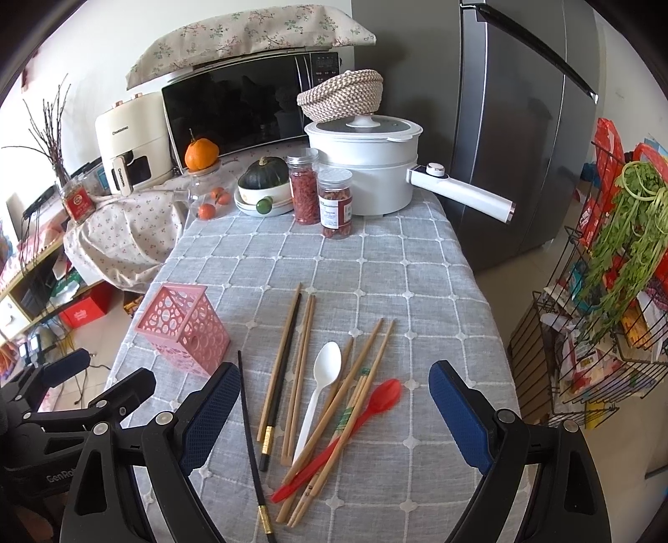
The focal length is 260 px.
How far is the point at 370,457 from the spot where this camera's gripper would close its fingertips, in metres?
0.165

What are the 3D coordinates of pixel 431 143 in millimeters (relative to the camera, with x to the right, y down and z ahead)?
(246, -383, 544)

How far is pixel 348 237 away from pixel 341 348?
9.03 inches

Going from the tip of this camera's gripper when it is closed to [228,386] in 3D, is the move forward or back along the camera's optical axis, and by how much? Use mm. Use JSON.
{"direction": "back", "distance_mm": 30}

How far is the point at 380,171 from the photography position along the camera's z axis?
0.416 metres

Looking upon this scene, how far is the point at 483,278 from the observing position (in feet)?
2.553

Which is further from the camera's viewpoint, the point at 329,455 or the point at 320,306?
the point at 320,306

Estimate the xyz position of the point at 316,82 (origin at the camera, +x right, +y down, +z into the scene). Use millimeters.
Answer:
(-48, -528, 483)

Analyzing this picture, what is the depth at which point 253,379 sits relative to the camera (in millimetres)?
292

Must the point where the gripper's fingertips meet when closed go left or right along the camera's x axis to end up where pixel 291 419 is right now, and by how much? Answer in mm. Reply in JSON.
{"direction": "left", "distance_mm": 49}

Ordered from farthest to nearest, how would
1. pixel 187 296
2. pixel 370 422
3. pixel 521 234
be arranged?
pixel 521 234 → pixel 187 296 → pixel 370 422

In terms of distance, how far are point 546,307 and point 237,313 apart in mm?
608

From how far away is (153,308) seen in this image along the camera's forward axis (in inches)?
9.99

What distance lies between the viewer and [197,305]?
0.250m

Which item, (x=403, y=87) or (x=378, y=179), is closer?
(x=378, y=179)

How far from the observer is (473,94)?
35.4 cm

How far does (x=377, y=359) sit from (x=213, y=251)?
373 millimetres

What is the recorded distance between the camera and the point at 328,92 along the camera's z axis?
1.168 feet

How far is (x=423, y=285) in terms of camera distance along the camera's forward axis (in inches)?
14.96

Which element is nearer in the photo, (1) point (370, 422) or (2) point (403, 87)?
(1) point (370, 422)

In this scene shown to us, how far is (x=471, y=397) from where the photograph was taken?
7.8 centimetres

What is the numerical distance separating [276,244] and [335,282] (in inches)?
5.92

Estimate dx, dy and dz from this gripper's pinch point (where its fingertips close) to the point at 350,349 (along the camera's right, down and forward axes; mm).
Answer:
(17, 33, 186)

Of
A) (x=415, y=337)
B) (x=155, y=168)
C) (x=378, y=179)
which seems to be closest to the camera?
(x=415, y=337)

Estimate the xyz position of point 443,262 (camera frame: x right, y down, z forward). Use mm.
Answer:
(182, -53, 405)

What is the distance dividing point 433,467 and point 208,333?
29.4 centimetres

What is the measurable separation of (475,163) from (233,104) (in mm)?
583
